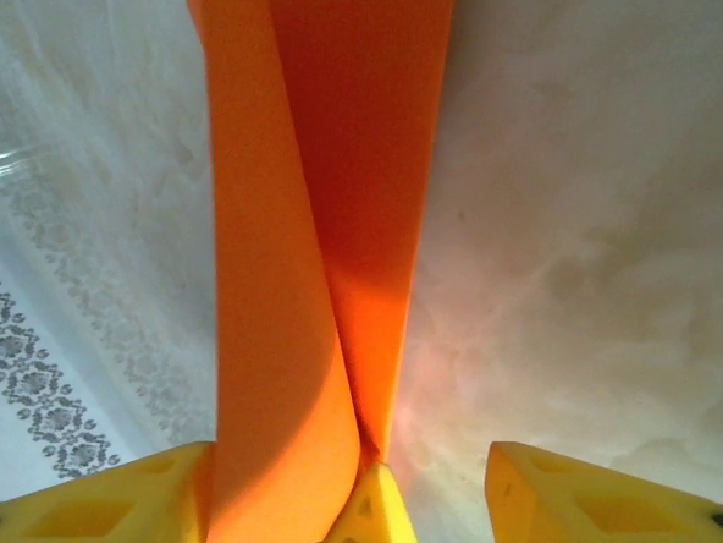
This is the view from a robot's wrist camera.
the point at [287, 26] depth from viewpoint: 9.4cm
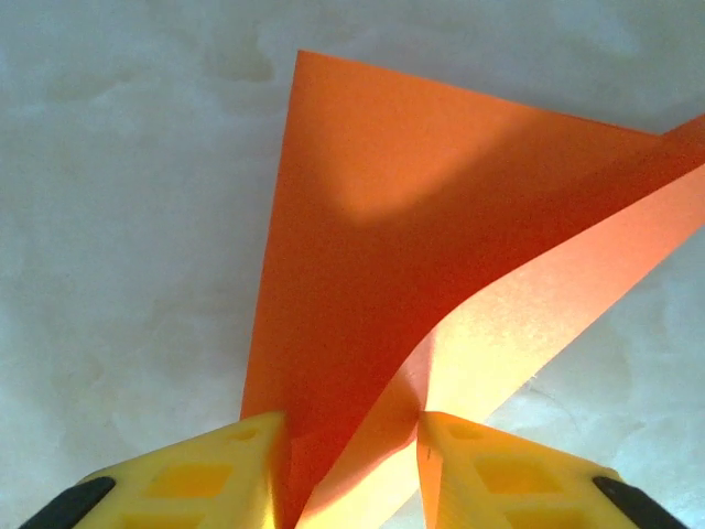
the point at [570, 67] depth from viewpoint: 8.2cm
